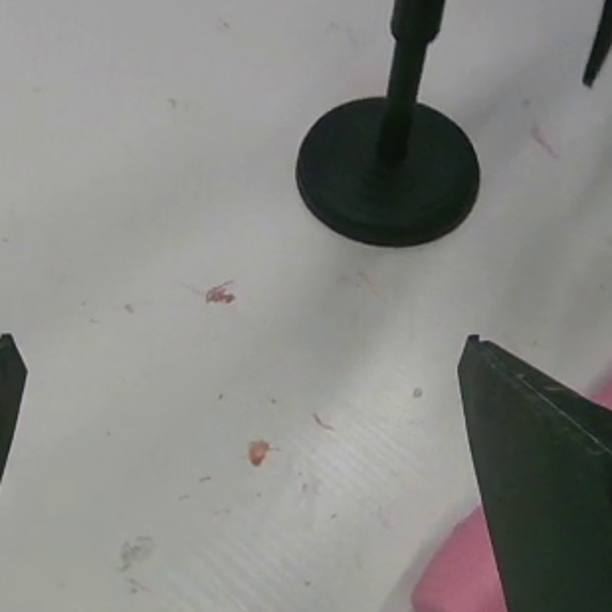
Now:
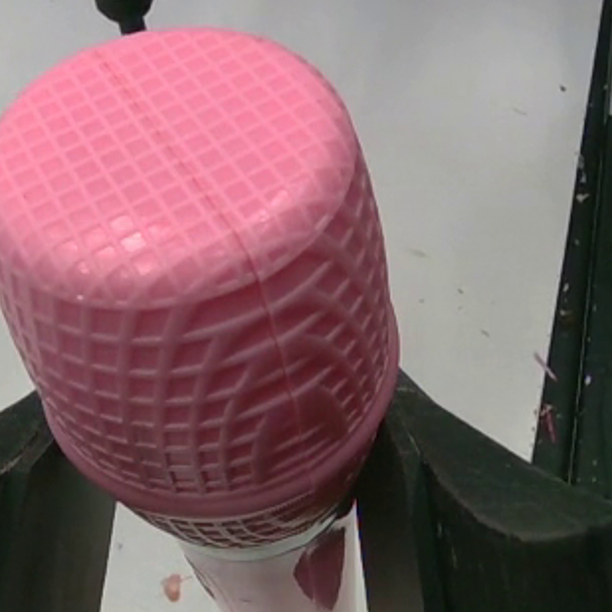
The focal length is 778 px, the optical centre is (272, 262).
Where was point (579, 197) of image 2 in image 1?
out of view
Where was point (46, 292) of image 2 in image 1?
moved
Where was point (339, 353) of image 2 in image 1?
moved
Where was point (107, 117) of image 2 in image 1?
moved
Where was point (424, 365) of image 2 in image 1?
[583, 346]
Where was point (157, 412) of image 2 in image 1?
moved
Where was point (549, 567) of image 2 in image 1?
on the gripper
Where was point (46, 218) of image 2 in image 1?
moved
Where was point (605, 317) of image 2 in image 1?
out of view
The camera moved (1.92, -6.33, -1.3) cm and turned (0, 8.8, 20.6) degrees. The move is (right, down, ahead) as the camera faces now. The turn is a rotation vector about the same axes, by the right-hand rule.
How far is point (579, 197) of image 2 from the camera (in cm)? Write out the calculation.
In image 1: out of view, so can't triangulate
Estimated depth ≈ 50.0 cm
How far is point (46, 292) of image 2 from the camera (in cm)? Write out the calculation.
In image 1: it moved, so can't triangulate
Estimated depth ≈ 6.9 cm
